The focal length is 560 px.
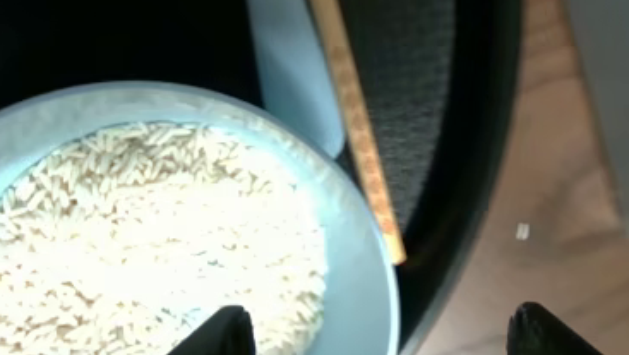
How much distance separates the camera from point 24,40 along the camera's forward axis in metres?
0.163

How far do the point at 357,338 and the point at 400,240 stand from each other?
0.039 metres

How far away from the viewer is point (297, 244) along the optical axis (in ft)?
0.585

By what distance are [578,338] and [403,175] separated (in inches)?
4.31

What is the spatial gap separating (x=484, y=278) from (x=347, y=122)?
8.1 centimetres

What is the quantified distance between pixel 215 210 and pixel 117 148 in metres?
0.032

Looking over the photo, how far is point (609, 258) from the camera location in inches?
8.16

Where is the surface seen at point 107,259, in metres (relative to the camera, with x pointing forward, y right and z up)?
(0.165, -0.057, -0.022)

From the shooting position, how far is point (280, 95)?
16.9cm

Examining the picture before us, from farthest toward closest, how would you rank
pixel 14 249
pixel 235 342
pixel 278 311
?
pixel 278 311, pixel 14 249, pixel 235 342

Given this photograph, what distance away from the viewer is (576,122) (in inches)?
7.62

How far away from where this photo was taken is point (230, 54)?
0.170 metres

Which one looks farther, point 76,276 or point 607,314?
point 607,314

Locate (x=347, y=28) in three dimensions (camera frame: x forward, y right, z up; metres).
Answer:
(0.171, 0.010, 0.047)

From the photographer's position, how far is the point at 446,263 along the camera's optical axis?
17.5cm

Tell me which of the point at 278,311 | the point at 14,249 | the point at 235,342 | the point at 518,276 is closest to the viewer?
the point at 235,342

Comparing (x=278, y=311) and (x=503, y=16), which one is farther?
(x=278, y=311)

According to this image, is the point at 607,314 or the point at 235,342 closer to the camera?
the point at 235,342

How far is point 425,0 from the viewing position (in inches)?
6.78

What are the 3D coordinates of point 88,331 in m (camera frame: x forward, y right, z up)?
(0.168, -0.063, -0.043)

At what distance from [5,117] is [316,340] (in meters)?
0.107

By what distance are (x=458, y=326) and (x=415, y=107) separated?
84mm

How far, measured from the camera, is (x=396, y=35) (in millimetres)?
174
